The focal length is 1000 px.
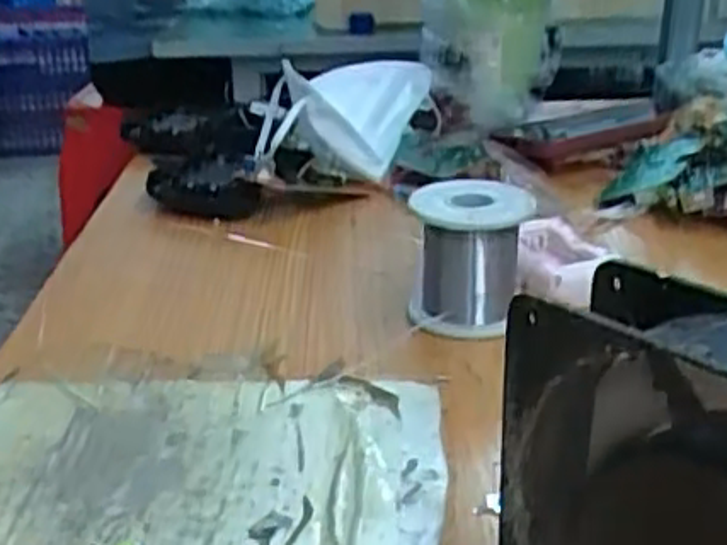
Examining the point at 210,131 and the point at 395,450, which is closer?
the point at 395,450

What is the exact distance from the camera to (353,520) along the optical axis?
0.363 metres

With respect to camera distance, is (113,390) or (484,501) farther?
(113,390)

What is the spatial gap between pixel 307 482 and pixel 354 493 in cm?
1.9

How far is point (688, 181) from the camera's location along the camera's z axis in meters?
0.652

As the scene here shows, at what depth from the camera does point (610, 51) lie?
1.317 m

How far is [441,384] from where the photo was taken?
460 millimetres

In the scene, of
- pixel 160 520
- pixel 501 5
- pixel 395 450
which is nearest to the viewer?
pixel 160 520

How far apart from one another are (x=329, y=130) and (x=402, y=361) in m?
0.274

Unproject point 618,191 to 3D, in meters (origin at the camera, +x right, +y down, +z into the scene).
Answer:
(0.173, -0.055, 0.684)

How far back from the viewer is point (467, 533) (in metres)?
0.357

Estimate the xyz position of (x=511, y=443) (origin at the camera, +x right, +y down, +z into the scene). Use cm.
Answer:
(4.2, 4.9, 28.6)

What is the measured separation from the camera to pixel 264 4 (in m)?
1.421

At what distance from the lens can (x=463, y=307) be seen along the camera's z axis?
51.0cm

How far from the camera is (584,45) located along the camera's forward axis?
1.293 metres

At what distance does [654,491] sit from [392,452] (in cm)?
15.8

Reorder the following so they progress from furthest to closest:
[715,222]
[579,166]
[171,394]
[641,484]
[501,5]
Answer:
[501,5]
[579,166]
[715,222]
[171,394]
[641,484]

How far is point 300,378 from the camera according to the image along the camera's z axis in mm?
458

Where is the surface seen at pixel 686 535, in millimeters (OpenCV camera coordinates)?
(83, 68, 262)

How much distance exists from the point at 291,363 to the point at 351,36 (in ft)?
3.081

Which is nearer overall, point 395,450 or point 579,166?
point 395,450

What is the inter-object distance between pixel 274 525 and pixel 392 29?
0.983 meters

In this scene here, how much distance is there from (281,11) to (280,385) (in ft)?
3.366
